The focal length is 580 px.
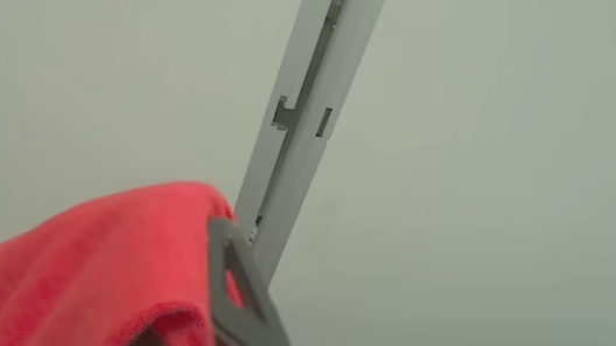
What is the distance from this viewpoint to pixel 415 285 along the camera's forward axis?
815mm

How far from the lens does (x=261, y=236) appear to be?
0.710 meters

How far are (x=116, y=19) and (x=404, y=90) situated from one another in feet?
1.083

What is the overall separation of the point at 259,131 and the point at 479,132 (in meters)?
0.268

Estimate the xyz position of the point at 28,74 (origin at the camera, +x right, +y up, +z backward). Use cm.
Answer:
(-27.8, 10.1, -53.8)

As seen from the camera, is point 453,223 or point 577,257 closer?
point 453,223

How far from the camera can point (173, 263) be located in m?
0.079

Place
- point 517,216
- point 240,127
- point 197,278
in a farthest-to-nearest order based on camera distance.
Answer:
point 517,216 → point 240,127 → point 197,278

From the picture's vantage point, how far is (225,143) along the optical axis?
0.643 m

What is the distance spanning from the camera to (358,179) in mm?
718

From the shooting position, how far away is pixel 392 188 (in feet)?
2.423

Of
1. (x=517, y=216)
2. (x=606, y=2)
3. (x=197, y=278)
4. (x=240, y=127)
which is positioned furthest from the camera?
(x=517, y=216)

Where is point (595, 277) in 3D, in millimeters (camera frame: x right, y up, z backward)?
(397, -149, -908)

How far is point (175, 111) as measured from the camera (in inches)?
23.94

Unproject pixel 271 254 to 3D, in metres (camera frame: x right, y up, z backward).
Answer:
(-0.046, -0.102, -0.723)

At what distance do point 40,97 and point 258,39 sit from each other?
0.773ft

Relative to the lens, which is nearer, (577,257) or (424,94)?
(424,94)

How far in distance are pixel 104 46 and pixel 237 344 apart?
0.542 m

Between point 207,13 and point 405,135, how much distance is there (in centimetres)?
27.6

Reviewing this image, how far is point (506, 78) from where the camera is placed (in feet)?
2.374

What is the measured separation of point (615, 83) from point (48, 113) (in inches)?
26.00

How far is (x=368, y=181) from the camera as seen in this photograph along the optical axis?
0.723 metres

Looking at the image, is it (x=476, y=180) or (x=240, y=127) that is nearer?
(x=240, y=127)
